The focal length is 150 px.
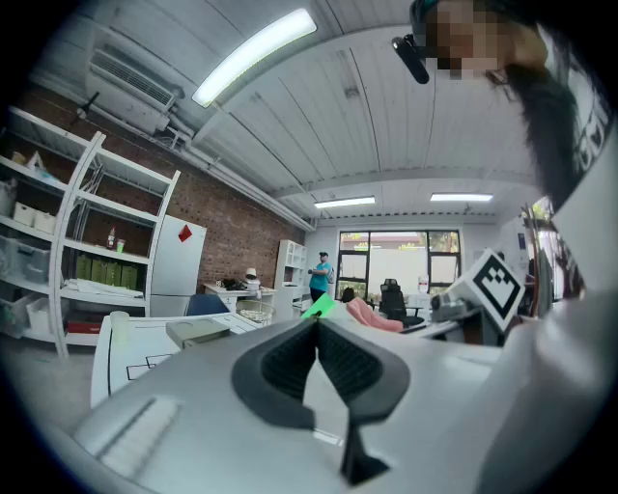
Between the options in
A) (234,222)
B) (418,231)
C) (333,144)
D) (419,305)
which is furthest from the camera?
(418,231)

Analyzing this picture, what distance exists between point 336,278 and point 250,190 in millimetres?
3371

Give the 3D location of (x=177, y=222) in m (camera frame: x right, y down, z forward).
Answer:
(-1.491, -0.274, 1.257)

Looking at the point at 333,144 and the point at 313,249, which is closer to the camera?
the point at 333,144

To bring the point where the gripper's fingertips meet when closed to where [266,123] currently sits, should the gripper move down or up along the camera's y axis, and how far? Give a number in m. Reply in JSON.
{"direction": "up", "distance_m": 1.661}

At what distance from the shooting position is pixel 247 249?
113.39 inches

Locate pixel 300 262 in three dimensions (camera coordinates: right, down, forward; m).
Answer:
(-0.329, 0.458, 4.157)

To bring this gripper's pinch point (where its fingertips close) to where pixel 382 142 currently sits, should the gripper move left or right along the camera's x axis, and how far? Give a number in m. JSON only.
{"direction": "right", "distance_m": 0.950}

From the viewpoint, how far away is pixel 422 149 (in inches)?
60.11

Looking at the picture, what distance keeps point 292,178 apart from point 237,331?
249.1 centimetres

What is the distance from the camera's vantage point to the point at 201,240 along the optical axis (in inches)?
60.20

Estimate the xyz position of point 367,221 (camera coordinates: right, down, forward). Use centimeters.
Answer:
(157.5, -73.6, 397.5)

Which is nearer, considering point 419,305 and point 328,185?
point 328,185

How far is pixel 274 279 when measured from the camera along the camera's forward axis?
358.4cm

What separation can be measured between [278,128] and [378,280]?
414.6 cm

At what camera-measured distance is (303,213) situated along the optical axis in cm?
438.0

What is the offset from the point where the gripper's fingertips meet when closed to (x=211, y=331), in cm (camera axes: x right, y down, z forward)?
(-44.6, 31.6, 40.0)

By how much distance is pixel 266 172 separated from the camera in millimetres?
2550

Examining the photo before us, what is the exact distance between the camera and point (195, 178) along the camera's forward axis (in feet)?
6.071

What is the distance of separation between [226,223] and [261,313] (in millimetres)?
1703

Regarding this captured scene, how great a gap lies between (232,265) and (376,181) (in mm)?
2994

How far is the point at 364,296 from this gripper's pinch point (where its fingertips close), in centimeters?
438.6

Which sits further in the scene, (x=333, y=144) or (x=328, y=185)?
(x=328, y=185)

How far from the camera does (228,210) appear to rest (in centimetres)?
246.0

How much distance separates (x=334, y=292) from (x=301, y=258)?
1486mm

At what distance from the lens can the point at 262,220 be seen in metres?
3.217

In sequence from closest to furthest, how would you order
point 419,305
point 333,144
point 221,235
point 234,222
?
point 333,144, point 221,235, point 234,222, point 419,305
